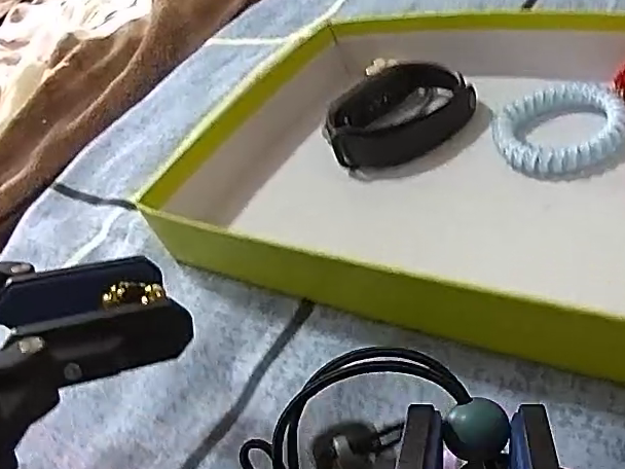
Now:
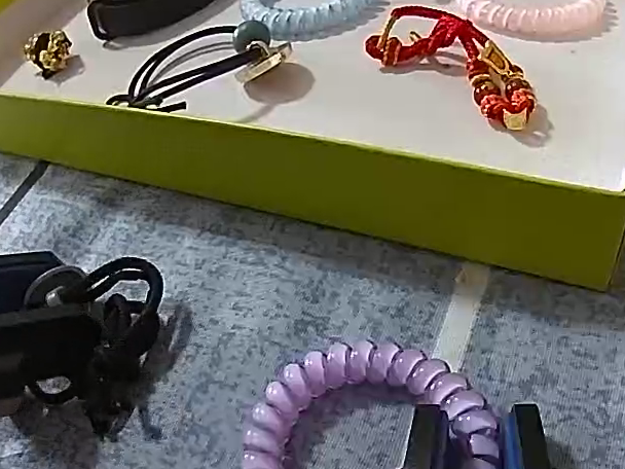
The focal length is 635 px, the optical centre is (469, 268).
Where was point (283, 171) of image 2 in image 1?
[596, 343]
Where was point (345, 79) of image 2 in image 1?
[617, 226]
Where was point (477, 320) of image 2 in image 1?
out of view
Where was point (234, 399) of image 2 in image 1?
out of view
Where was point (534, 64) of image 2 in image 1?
out of view
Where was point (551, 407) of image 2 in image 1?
out of view
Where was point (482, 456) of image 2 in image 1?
out of view
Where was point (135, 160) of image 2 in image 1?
[427, 318]
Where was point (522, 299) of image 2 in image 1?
out of view
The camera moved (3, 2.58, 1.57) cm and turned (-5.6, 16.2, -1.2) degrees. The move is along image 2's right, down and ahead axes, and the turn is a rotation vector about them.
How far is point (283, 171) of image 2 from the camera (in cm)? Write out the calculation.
Match in image 1: (596, 343)
Lens distortion: too large to triangulate
Depth by eye ≈ 14.2 cm
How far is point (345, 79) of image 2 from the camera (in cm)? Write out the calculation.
Match in image 1: (617, 226)
Lens distortion: too large to triangulate
Depth by eye ≈ 19.1 cm
